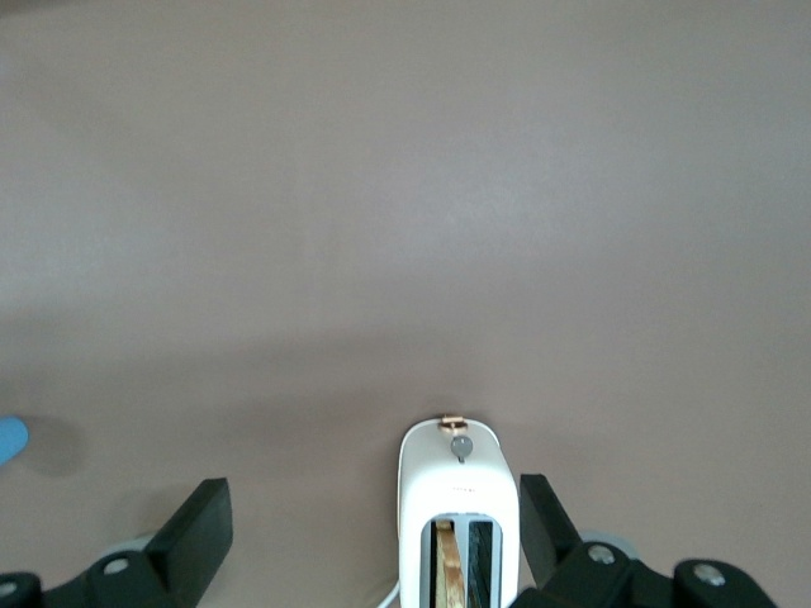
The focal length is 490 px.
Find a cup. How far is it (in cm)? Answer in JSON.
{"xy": [12, 438], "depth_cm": 65.2}
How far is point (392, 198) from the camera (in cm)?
64.6
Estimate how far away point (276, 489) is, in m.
0.697
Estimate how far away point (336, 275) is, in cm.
66.0
